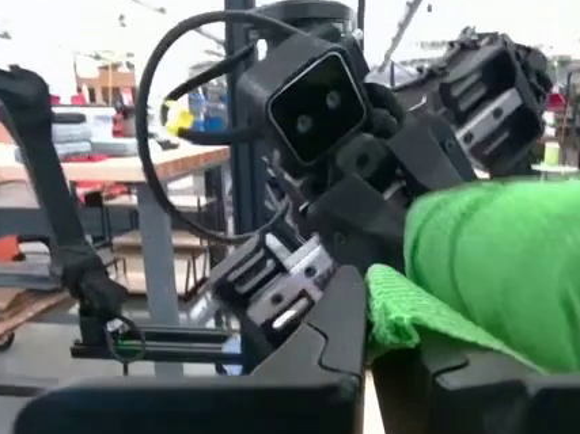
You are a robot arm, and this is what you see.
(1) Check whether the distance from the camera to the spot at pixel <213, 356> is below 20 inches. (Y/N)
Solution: N
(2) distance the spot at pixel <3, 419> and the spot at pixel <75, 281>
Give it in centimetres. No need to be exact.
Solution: 141 centimetres or so.
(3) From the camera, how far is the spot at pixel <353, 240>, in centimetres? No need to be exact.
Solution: Looks like 20 centimetres.
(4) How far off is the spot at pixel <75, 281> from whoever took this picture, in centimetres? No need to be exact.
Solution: That's 63 centimetres.
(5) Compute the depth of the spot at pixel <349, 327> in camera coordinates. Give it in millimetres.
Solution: Maybe 73 millimetres.
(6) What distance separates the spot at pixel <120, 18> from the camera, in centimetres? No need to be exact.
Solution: 338 centimetres from the camera.
